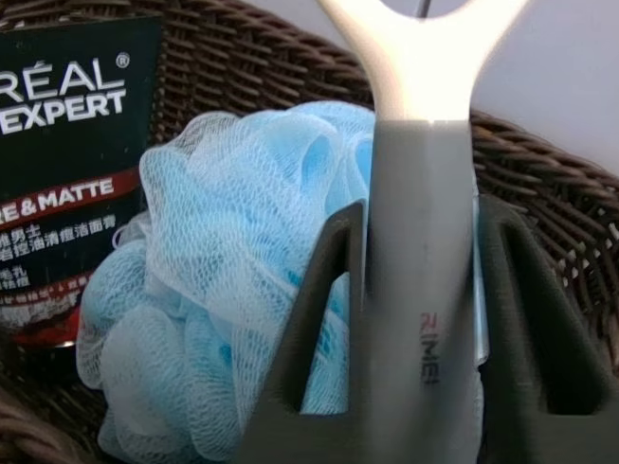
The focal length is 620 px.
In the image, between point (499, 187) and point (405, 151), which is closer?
point (405, 151)

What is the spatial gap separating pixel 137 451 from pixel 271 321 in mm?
58

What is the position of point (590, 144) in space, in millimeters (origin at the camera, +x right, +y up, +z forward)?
(104, 33, 221)

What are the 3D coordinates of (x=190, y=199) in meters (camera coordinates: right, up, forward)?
(-0.033, 0.009, 0.174)

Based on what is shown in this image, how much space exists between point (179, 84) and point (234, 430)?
197 mm

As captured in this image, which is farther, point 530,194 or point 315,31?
point 315,31

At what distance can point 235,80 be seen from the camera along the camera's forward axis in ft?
0.929

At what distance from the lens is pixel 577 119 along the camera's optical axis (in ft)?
0.719

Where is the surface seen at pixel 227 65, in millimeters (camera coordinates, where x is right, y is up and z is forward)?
(-36, 75, 282)

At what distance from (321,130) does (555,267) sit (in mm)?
116

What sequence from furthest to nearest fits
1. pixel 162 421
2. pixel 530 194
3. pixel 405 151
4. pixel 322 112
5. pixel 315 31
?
pixel 315 31, pixel 530 194, pixel 322 112, pixel 162 421, pixel 405 151

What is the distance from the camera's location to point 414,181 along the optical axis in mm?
106

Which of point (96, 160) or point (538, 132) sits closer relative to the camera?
point (96, 160)

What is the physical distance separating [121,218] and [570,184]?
155 millimetres

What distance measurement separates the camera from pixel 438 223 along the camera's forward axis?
0.106m

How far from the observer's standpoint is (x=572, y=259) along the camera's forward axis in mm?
224

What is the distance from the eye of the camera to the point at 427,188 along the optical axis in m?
0.106

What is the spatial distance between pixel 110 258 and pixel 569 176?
0.160 metres

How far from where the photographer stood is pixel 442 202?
0.347 ft

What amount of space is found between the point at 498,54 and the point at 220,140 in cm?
11.1

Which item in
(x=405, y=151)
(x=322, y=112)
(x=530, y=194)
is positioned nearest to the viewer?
(x=405, y=151)

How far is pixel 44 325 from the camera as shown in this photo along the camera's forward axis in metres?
0.205

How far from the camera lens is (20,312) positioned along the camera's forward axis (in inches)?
7.84
